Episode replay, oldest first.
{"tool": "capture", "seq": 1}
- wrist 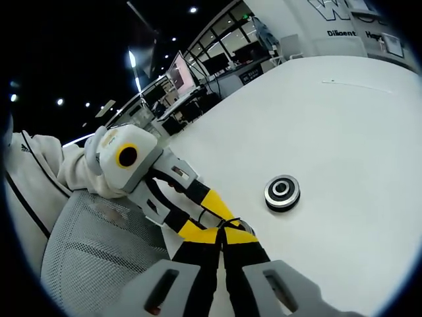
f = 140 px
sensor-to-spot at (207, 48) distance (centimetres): 365.0
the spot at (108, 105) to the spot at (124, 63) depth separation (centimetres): 128.7
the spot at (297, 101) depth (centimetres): 28.7
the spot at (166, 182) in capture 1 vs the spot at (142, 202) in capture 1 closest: spot at (142, 202) in capture 1
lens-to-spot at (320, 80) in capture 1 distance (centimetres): 30.4
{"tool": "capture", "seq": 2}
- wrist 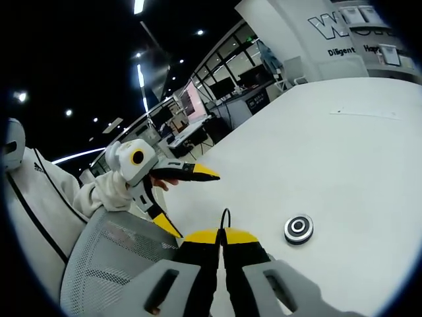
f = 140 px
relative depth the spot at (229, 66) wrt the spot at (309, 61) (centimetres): 226.4
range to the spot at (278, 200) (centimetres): 22.7
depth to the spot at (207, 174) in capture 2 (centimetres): 24.0
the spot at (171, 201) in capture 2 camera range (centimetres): 44.0
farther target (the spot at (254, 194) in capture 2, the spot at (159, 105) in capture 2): spot at (159, 105) in capture 2
